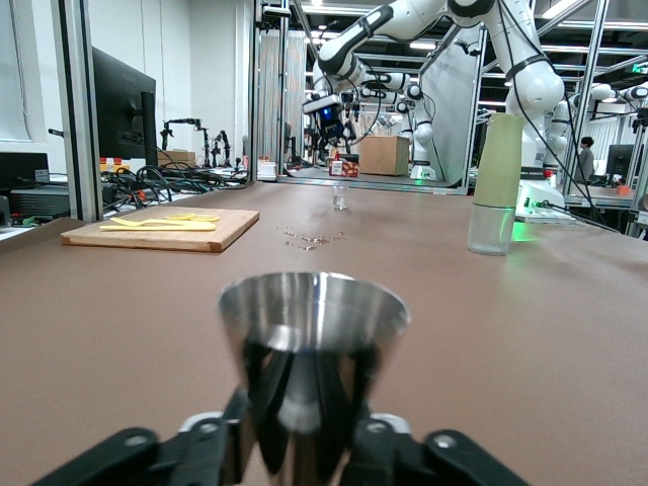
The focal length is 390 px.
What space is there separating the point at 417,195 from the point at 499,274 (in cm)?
117.7

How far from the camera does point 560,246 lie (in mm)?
769

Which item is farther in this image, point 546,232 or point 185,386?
point 546,232

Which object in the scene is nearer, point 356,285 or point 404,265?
point 356,285

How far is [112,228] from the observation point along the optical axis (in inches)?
24.21

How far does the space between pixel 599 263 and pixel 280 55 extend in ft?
7.157

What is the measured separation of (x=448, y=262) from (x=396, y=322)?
0.481 m

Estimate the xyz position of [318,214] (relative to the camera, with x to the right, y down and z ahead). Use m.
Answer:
(-0.024, -0.086, 1.022)

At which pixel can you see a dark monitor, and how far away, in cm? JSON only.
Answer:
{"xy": [122, 101], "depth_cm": 130.5}

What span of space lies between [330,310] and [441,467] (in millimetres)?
58

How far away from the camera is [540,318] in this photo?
404 mm

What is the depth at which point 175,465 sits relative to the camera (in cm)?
9.7

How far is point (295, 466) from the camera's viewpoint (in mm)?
111

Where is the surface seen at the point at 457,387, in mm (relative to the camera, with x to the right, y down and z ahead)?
(90, 98, 273)

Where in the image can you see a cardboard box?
(383,155)

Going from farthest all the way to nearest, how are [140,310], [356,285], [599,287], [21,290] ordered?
[599,287]
[21,290]
[140,310]
[356,285]

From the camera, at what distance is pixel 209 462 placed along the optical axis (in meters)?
0.095

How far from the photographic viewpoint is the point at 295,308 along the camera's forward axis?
133 millimetres

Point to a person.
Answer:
(586, 156)

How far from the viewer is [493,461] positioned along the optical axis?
10.0 cm
